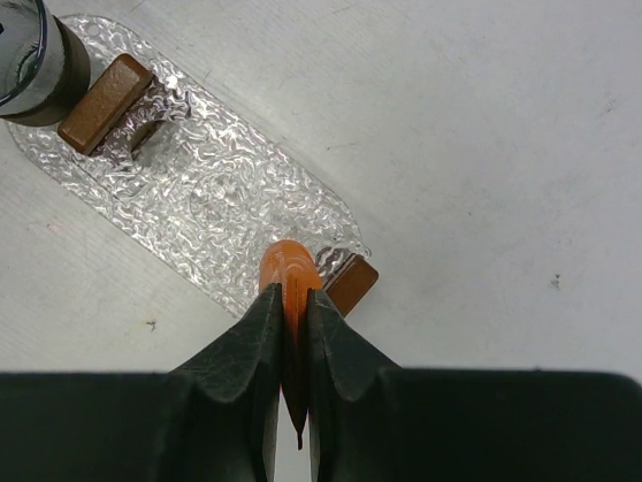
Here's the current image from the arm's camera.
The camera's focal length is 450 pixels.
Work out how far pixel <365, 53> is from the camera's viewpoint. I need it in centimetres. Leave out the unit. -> 33.5
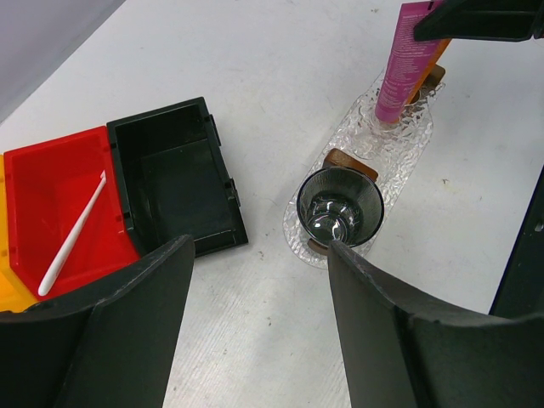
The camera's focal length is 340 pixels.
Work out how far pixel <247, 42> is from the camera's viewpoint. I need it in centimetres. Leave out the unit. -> 53.2
